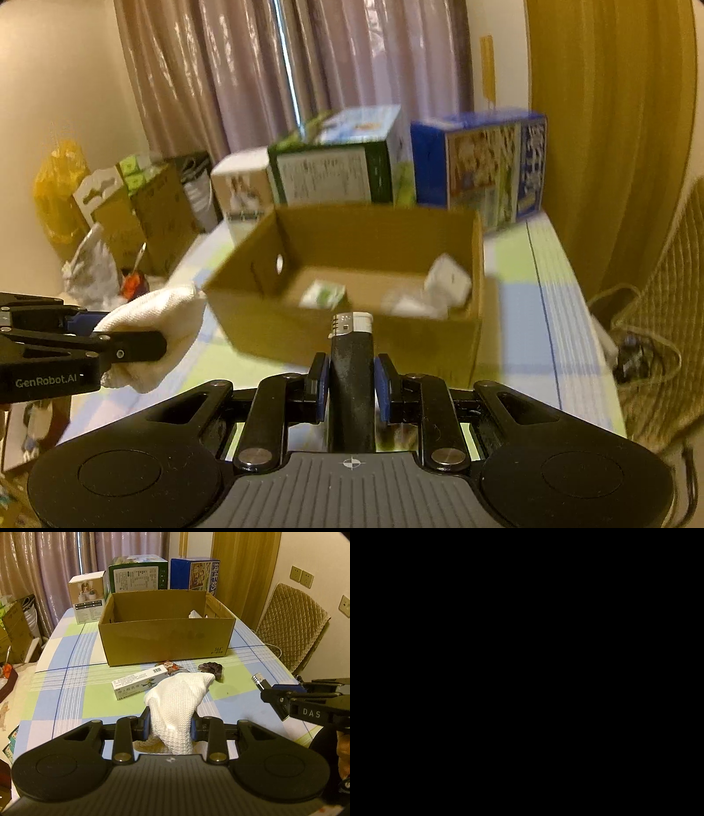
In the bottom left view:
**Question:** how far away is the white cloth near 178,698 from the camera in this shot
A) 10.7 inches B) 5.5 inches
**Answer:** B) 5.5 inches

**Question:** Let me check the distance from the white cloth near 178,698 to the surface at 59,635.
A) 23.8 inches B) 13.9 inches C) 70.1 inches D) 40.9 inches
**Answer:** A) 23.8 inches

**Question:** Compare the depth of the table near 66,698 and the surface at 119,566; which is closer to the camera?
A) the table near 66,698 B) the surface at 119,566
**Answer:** A) the table near 66,698

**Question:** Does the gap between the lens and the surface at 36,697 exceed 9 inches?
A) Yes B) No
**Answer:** A) Yes

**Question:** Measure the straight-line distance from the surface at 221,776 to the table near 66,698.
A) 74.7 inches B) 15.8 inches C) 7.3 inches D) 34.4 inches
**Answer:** B) 15.8 inches

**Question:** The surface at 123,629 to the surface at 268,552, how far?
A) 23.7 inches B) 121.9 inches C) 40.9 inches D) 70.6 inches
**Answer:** C) 40.9 inches

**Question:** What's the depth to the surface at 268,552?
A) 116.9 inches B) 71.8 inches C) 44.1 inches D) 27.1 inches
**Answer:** D) 27.1 inches

